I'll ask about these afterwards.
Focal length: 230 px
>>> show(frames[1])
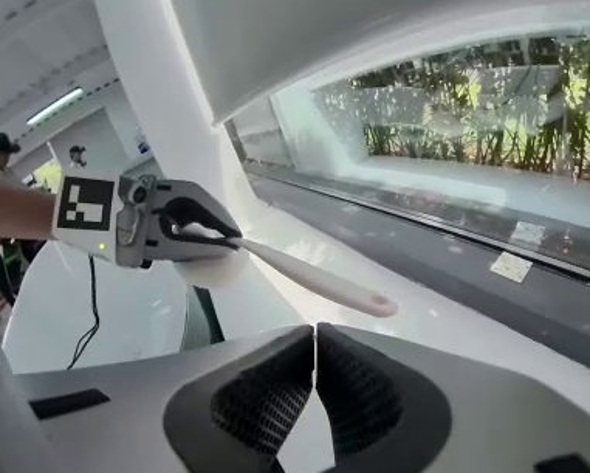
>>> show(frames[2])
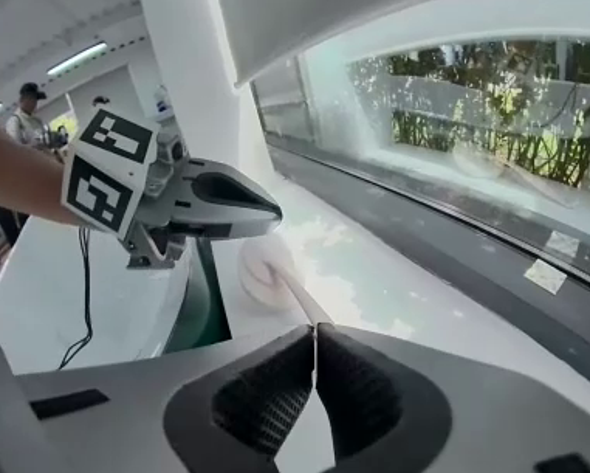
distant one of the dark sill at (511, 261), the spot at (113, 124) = dark sill at (511, 261)
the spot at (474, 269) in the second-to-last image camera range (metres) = 0.243
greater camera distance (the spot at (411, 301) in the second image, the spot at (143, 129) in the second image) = spot at (411, 301) in the second image
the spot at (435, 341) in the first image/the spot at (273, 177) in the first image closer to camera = spot at (435, 341) in the first image
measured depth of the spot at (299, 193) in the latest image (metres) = 0.621
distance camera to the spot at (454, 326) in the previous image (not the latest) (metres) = 0.244
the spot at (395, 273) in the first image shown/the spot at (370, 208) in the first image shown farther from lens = spot at (370, 208) in the first image shown
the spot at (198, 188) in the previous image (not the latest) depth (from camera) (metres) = 0.264
